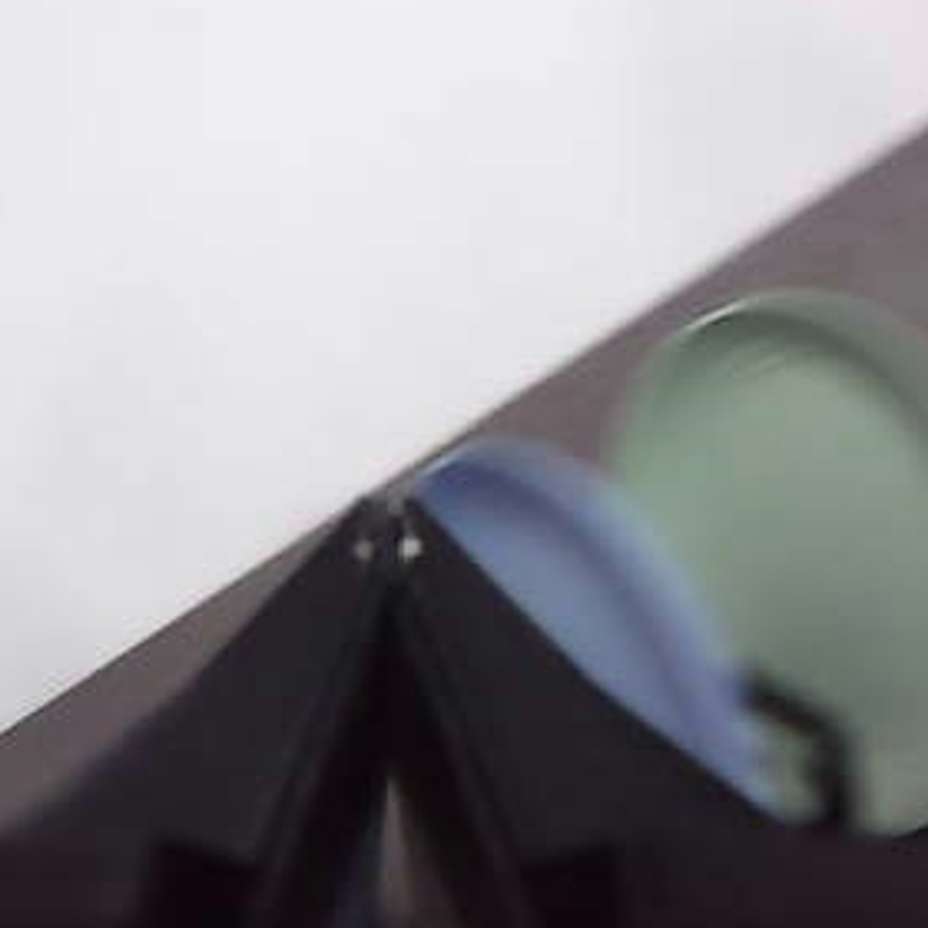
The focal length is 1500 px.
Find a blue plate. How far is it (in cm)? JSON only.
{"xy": [541, 525], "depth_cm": 50.6}
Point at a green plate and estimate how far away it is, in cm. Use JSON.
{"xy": [820, 468], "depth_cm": 56.5}
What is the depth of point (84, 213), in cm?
77.6
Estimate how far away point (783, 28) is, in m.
1.016
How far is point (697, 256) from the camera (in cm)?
100.6
